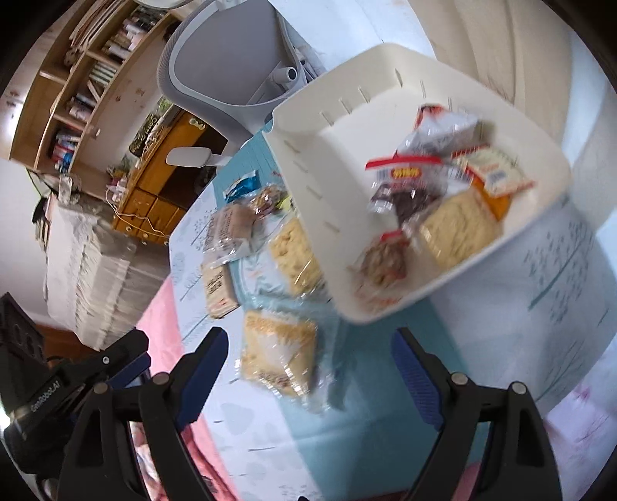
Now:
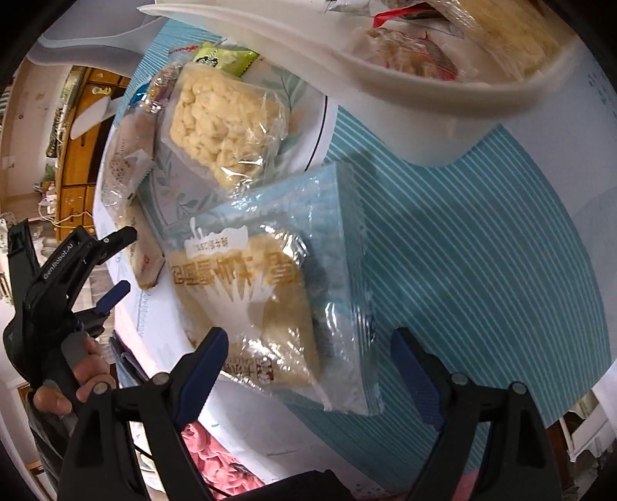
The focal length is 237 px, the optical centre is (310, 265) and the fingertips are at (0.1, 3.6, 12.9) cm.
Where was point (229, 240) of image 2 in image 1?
[289, 319]
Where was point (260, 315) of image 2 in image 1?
[290, 356]
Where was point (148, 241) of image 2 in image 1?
[228, 291]
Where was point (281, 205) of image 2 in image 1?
[317, 312]
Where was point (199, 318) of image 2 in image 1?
[254, 347]
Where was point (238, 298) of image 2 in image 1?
[283, 345]
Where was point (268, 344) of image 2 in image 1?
[289, 370]
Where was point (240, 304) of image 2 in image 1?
[283, 348]
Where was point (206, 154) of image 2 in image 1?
[288, 272]
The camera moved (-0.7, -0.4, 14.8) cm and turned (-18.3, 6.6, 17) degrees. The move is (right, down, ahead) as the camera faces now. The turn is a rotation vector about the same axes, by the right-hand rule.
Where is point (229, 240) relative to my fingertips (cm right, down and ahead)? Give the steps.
In image 1: (289, 319)
Lens distortion: too large to triangulate
Depth ≈ 12.2 cm
Right of the camera ≈ -4.4 cm
Down from the camera ≈ -1.4 cm
Offset = (right, down, depth) − fingertips = (-4.4, -1.4, 12.2) − (0.1, 3.6, 12.9) = (-4.5, -5.0, -0.7) cm
Between the fingers? no
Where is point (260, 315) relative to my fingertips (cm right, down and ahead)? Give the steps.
In image 1: (290, 356)
Lens distortion: too large to triangulate
Depth ≈ 12.1 cm
Right of the camera = (x − centre x) × depth / focal length = (260 − 310) × 12.1 / 237 = -2.6 cm
Down from the camera = (y − centre y) × depth / focal length = (315 − 265) × 12.1 / 237 = 2.6 cm
Offset = (right, down, depth) − fingertips = (-2.6, 2.6, 12.1) − (0.1, 3.6, 12.9) = (-2.7, -1.0, -0.8) cm
Between the fingers? maybe
